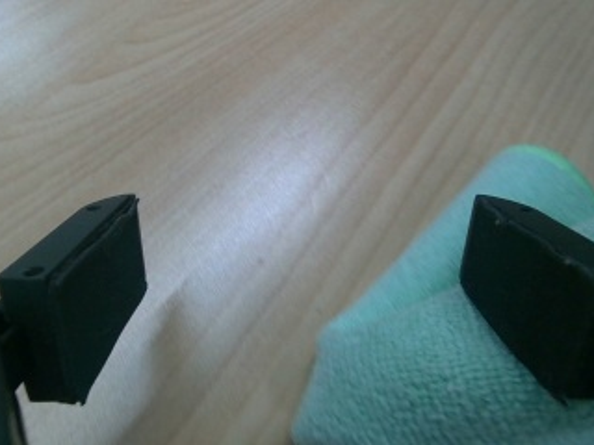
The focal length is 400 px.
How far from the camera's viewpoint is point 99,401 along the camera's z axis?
11.3cm

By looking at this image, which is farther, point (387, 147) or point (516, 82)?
point (516, 82)

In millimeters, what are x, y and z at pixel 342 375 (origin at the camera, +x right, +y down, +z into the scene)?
(11, 38, 99)

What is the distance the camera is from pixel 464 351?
88 millimetres

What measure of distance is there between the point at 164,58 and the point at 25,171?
7.1cm

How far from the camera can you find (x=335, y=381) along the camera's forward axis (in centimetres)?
10.0

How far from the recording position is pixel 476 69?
0.616 feet

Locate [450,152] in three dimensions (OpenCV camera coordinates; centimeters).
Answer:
(6.2, -2.8, 16.6)

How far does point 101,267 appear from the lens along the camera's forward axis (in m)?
0.08

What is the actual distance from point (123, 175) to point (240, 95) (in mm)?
57

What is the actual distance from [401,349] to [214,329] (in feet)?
0.19

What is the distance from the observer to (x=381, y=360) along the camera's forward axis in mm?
95

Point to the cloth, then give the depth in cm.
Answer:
[431, 371], 8.8 cm

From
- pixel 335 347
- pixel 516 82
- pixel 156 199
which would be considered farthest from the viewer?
pixel 516 82

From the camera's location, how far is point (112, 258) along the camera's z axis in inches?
3.27

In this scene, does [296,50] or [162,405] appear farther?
[296,50]

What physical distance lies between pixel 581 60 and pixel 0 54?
262mm

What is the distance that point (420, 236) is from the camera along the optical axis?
14.7 centimetres
